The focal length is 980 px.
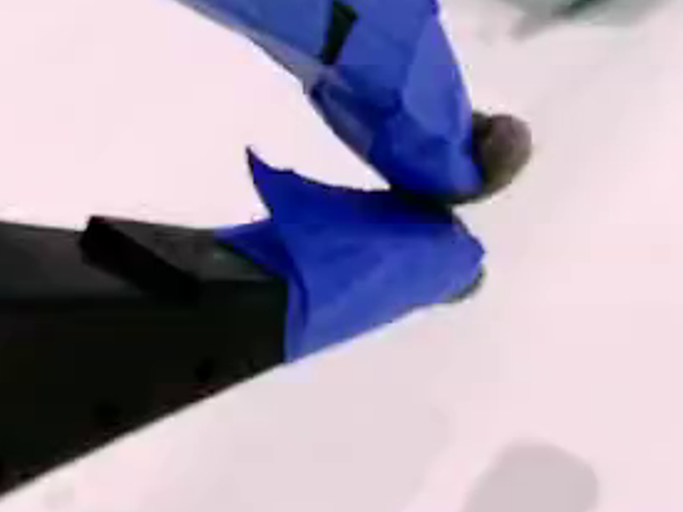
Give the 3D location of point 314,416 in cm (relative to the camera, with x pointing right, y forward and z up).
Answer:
(-0.5, 18.6, -3.0)

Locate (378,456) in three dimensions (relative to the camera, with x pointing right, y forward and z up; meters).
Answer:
(0.007, 0.170, -0.035)

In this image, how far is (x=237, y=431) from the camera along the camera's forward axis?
7.64 inches

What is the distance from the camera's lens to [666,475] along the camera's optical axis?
0.440ft

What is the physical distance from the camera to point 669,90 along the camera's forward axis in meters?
0.189

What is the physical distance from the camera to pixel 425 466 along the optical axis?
0.162 metres

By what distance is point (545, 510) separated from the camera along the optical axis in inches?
5.60

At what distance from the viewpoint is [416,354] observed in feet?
0.595

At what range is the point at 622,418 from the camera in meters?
0.145

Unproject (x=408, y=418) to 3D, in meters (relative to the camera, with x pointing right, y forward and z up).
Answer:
(0.012, 0.172, -0.029)

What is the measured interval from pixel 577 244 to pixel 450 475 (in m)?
0.049

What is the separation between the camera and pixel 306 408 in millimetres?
188

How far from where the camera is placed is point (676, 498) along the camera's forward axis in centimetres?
13.1
